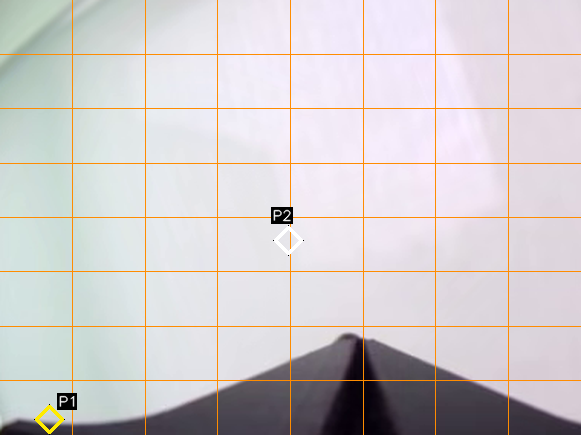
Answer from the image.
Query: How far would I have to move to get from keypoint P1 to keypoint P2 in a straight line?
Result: 75.8 cm
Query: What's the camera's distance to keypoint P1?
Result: 104.4 cm
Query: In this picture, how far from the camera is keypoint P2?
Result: 74.4 cm
